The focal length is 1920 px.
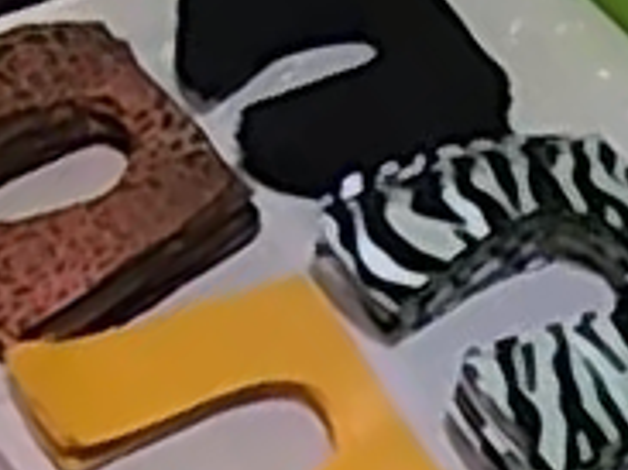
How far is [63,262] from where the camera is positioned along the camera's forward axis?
0.807m

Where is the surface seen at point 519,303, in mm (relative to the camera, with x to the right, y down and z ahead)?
(88, 29, 831)

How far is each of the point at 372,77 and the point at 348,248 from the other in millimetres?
130

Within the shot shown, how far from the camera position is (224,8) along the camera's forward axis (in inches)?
36.93

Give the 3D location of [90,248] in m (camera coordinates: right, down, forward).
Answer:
(-0.095, 0.006, 0.815)

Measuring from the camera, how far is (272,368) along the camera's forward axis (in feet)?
2.539

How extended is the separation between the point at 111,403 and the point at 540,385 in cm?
17.3

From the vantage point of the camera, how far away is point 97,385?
776 mm

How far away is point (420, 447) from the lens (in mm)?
740

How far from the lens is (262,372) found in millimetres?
774

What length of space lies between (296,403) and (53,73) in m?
0.209

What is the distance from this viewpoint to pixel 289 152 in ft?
2.932

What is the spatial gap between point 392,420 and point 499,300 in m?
0.104

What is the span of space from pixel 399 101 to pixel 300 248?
90 millimetres

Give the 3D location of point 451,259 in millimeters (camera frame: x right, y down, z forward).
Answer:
(56, 10, 787)

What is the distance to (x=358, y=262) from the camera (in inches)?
30.88

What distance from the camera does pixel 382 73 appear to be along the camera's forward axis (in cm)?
89.6
